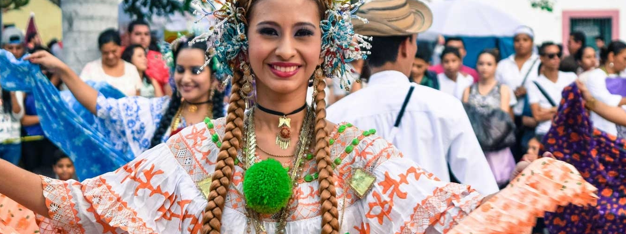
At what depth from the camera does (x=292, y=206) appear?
321cm

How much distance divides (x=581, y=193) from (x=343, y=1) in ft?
3.18

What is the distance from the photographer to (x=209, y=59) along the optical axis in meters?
3.47

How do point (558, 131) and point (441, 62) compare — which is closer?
point (558, 131)

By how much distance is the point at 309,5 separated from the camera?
129 inches

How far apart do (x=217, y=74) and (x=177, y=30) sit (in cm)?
889

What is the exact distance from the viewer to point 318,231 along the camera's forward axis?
3190 millimetres

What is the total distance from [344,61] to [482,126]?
234 inches

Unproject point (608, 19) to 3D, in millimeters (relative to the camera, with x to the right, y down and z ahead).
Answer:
(7774, -2566, 28111)

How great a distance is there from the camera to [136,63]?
33.8 feet

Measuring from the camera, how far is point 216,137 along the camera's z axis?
3.31 meters

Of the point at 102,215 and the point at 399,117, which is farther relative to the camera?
the point at 399,117

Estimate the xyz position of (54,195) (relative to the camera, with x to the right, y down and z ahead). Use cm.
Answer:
(-77, 23, 322)

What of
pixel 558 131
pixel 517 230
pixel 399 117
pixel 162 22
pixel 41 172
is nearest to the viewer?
pixel 517 230

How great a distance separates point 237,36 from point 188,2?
970cm

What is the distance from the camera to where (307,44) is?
3.25m

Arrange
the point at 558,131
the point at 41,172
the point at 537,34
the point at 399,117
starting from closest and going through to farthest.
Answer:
the point at 399,117, the point at 558,131, the point at 41,172, the point at 537,34

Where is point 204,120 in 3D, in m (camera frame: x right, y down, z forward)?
(-0.33, 0.01, 3.31)

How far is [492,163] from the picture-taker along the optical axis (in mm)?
9263

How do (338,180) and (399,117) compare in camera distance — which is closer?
(338,180)

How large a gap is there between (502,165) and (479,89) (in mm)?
1028

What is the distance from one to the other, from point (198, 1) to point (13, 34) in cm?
819

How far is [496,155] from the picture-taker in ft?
30.4
